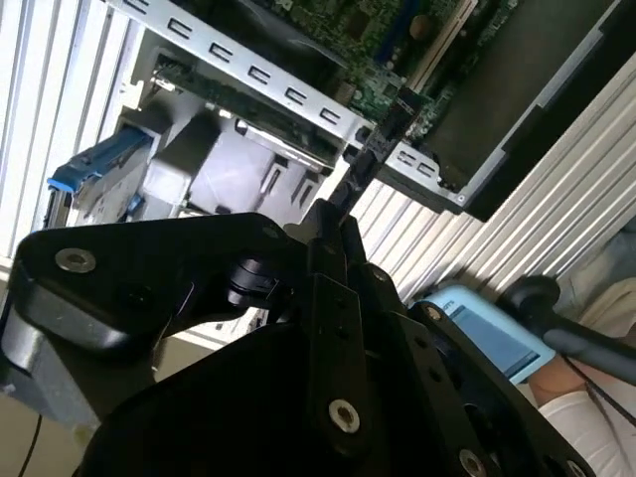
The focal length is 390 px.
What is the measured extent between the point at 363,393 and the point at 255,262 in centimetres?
4.6

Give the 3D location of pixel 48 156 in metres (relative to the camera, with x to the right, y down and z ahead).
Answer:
(-0.272, -0.082, 0.394)

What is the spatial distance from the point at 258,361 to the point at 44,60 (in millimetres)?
405

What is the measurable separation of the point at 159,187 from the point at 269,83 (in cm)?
11.1

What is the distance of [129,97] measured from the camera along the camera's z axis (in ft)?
0.836

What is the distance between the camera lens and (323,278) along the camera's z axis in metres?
0.096

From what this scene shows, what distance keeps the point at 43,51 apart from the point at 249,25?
25.2 centimetres

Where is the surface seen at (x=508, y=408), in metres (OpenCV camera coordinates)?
(0.043, 0.038, 0.087)

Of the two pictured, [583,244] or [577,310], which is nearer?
[583,244]

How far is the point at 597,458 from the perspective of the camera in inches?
26.18

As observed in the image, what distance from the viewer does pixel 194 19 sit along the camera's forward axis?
0.636 feet

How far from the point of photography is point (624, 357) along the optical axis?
17.49 inches

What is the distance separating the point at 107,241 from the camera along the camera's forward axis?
8.0cm

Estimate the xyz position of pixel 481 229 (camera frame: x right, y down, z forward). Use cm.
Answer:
(19.3, -1.0, 46.1)

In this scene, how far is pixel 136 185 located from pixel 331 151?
204mm

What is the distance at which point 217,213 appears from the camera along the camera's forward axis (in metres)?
0.426

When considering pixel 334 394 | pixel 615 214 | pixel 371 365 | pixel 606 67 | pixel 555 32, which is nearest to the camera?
pixel 334 394

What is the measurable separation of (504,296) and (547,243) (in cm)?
8.6

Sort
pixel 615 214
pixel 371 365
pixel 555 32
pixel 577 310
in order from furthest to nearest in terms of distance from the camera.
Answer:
pixel 577 310
pixel 615 214
pixel 555 32
pixel 371 365

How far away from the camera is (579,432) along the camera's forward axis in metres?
0.687

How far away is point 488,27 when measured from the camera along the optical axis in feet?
1.133

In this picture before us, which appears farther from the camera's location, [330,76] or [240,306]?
[330,76]

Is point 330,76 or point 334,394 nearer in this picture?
point 334,394
